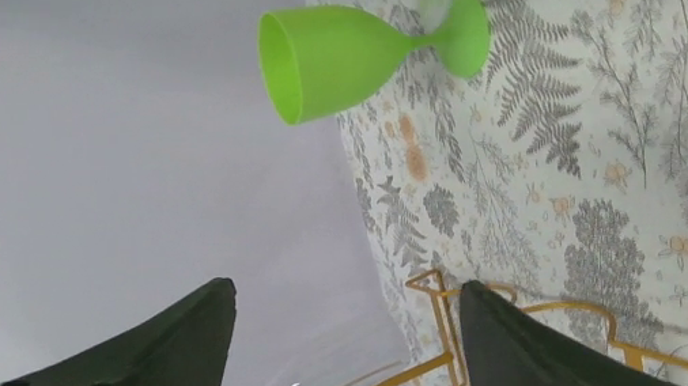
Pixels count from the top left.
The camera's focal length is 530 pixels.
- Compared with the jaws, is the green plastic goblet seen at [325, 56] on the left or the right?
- left
